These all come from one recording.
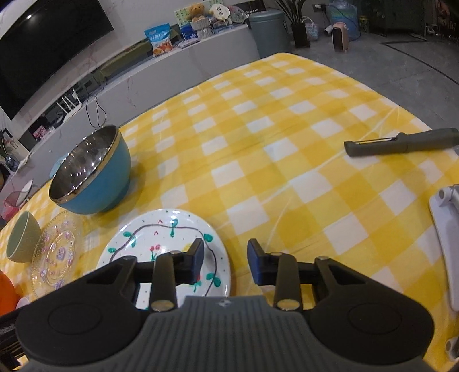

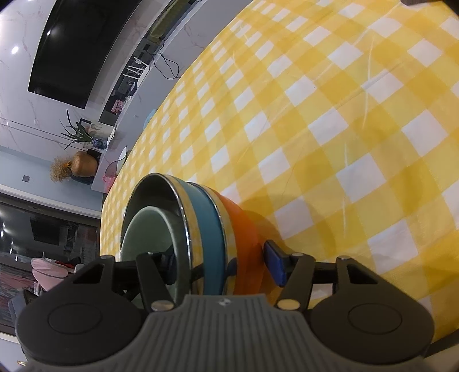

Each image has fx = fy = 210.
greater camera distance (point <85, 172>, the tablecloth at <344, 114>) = Point <85, 172>
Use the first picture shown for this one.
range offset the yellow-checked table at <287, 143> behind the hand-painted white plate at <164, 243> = 3.6 centimeters
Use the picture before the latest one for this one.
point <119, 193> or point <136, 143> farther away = Point <136, 143>
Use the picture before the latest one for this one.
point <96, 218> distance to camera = 25.2 centimeters
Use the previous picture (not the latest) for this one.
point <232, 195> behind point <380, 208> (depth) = 5.9 centimeters
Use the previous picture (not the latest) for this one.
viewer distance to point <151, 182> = 25.7 centimeters
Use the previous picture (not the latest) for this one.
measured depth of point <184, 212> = 19.5 centimeters
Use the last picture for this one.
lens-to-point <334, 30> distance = 16.7 centimeters
